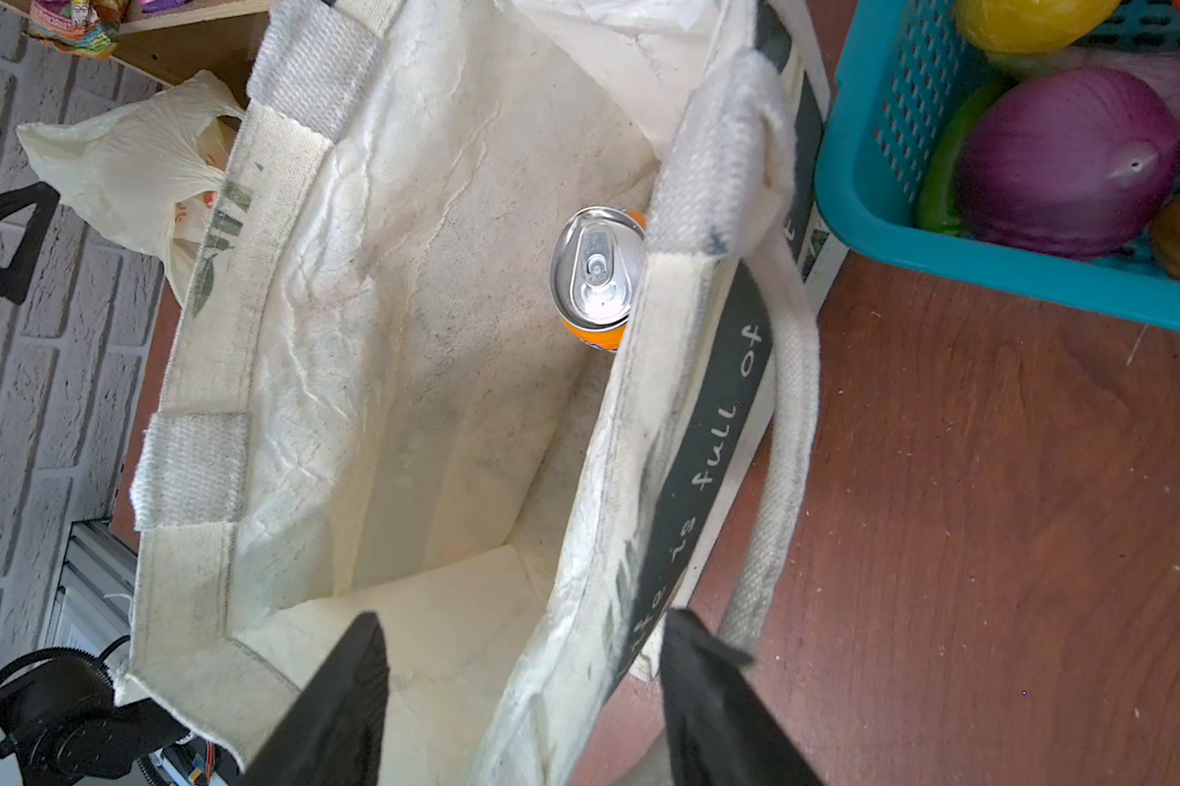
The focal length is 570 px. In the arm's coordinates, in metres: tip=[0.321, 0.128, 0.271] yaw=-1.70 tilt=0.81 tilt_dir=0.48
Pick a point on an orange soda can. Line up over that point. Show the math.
Orange soda can: pixel (600, 278)
Going straight down, the gripper lands at: (759, 486)
Error right in the image ≈ -0.050 m
Error up in the image ≈ 0.097 m
Image right, in the arm's axes = (cos(yaw), sin(yaw)) = (cos(-1.70), sin(-1.70)) = (-0.129, -0.992)
Image up, in the arm's axes = (-sin(yaw), cos(yaw)) = (0.992, -0.129)
Move = error right × image right + error up × image up = -0.050 × (-0.129, -0.992) + 0.097 × (0.992, -0.129) = (0.103, 0.037) m
New position = tip + move = (0.321, 0.128) + (0.103, 0.037) = (0.424, 0.165) m
Length of the move = √(0.103² + 0.037²) = 0.109 m
Already lined up (within 0.02 m)? 0.109 ≥ 0.02, so no
